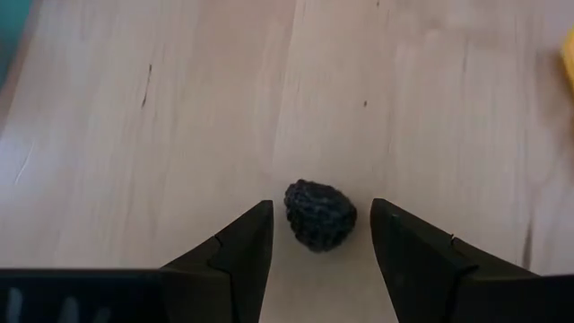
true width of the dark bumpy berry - 0.028 m
